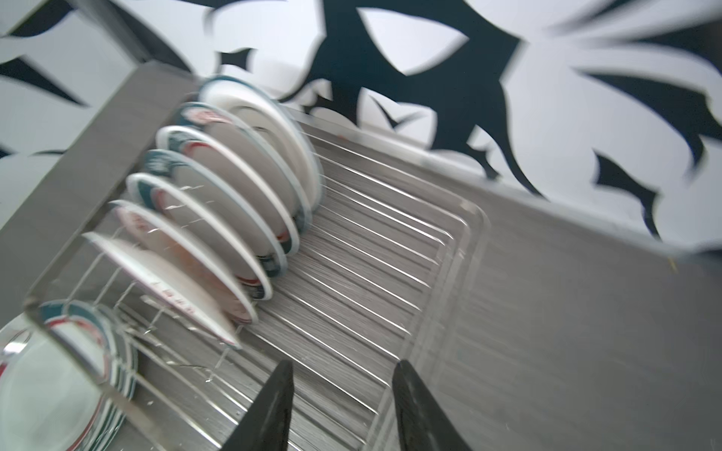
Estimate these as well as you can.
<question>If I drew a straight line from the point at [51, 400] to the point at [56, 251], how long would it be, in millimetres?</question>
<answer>Looks like 217 millimetres.</answer>
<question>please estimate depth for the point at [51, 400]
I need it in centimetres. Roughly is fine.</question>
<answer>The point at [51, 400] sits about 32 centimetres away.</answer>
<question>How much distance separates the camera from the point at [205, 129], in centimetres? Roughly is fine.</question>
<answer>I'd estimate 25 centimetres.</answer>
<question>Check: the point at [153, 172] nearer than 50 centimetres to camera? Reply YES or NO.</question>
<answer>YES</answer>
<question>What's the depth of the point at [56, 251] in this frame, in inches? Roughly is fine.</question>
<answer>It's about 16 inches away.</answer>
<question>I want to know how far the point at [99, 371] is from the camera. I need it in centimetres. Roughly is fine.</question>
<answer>Looks like 32 centimetres.</answer>
